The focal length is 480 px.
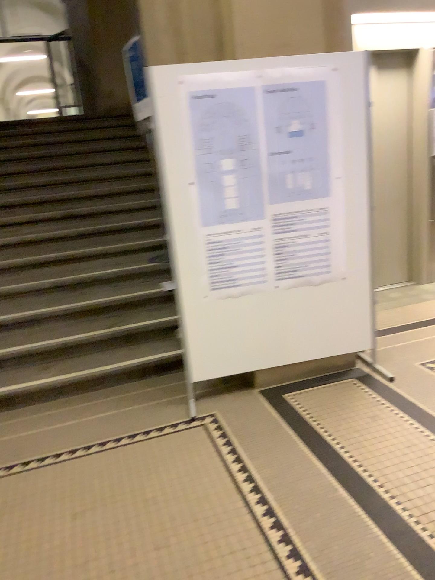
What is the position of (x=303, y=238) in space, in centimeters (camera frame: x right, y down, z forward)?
(52, -27, 290)

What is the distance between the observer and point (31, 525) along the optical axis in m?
2.07

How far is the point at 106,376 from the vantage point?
3.41 meters

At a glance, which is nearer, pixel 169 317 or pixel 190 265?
pixel 190 265

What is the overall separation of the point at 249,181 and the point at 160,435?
150 cm

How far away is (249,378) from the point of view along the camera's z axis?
3162mm

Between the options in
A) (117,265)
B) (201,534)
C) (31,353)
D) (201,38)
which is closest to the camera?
(201,534)

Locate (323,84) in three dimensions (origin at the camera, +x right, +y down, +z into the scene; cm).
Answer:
(60, -112, 271)

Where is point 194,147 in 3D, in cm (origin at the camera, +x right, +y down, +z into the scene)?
(-12, -75, 266)

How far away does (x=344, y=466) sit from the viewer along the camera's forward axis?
2223mm

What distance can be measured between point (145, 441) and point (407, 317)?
97.3 inches

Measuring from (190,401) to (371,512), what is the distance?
50.1 inches

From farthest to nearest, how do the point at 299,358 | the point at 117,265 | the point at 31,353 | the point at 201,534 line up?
1. the point at 117,265
2. the point at 31,353
3. the point at 299,358
4. the point at 201,534

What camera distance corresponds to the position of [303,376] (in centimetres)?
314

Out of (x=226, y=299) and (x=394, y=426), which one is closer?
(x=394, y=426)

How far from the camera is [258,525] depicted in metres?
1.93

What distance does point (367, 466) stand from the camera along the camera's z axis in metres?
2.20

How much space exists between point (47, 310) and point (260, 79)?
231 centimetres

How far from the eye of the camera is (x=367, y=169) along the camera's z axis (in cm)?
292

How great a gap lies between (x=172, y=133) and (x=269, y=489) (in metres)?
1.85

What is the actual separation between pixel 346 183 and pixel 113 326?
1.94m

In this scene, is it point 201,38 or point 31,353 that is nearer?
point 201,38

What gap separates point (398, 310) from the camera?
163 inches
